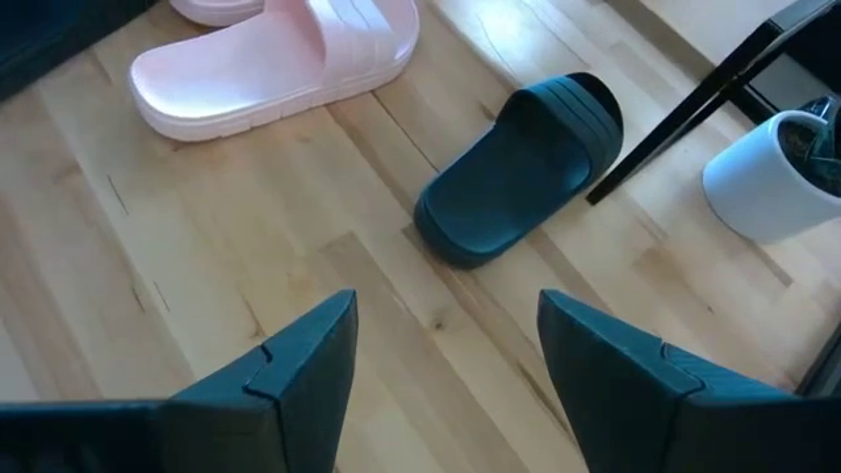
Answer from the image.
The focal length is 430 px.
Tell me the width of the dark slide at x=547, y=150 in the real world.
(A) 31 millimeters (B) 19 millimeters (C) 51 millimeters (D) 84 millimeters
(D) 84 millimeters
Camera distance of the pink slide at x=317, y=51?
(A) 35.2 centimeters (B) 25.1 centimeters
(A) 35.2 centimeters
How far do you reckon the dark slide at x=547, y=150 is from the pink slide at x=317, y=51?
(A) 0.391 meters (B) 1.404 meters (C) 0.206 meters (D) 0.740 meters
(C) 0.206 meters
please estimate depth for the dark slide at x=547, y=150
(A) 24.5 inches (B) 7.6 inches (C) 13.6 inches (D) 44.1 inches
(C) 13.6 inches
